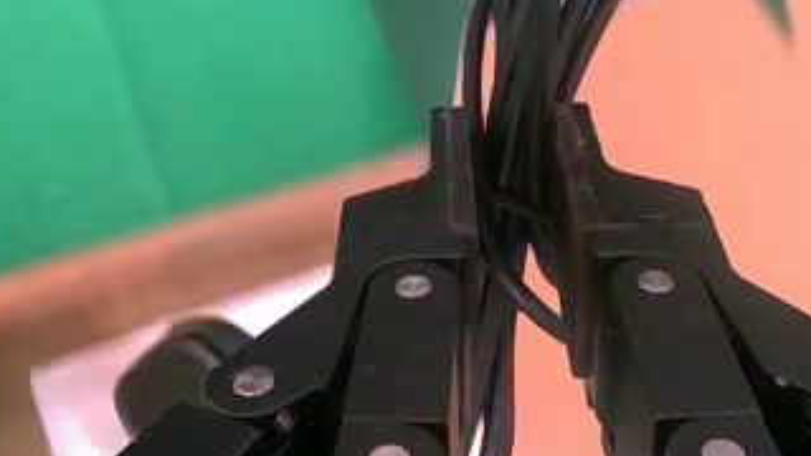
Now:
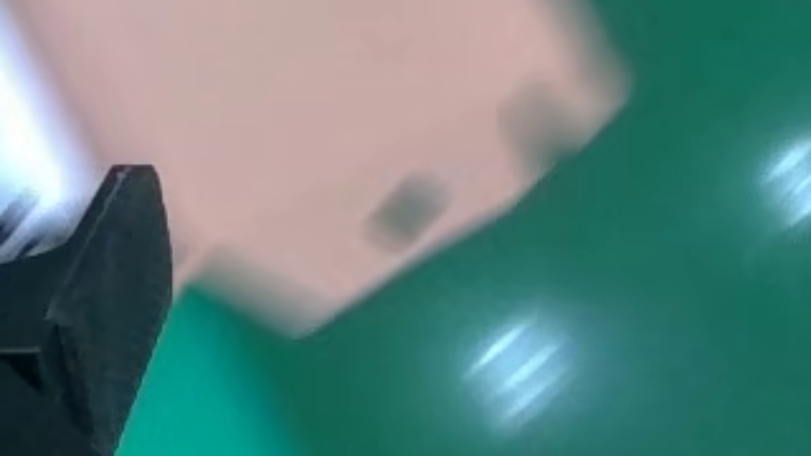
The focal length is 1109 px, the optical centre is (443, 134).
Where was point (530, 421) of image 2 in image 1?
out of view
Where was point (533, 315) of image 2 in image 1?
out of view
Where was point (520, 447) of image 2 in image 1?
out of view
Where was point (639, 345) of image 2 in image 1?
out of view
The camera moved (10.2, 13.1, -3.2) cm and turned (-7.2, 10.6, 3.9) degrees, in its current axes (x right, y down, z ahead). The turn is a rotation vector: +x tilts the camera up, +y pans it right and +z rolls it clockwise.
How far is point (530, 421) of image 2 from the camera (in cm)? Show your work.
In image 1: out of view, so can't triangulate
Depth by eye ≈ 50.1 cm
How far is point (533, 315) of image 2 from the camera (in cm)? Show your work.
In image 1: out of view, so can't triangulate
Depth by eye ≈ 51.7 cm
